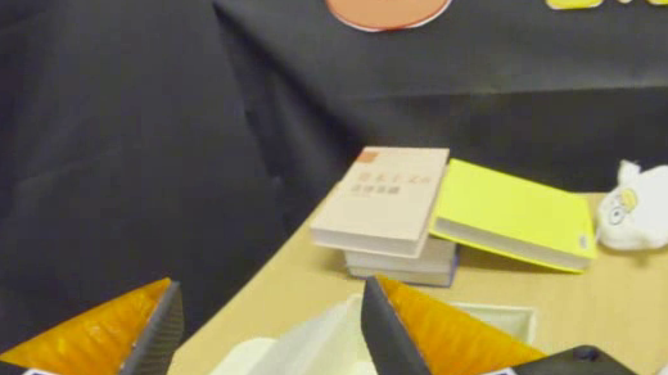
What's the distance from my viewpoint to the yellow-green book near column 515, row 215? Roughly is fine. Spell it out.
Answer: Fifty-eight centimetres.
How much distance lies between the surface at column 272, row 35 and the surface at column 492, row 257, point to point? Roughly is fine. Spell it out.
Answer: Seventy-five centimetres.
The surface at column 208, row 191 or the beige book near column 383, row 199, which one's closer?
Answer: The beige book near column 383, row 199.
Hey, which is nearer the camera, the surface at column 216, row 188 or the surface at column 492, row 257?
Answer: The surface at column 492, row 257.
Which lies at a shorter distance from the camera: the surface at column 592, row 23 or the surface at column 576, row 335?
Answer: The surface at column 576, row 335.
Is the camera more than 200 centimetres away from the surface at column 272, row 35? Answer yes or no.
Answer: No.
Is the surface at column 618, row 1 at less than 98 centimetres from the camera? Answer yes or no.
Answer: Yes.
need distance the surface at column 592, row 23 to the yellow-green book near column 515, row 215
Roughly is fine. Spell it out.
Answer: Forty-six centimetres.
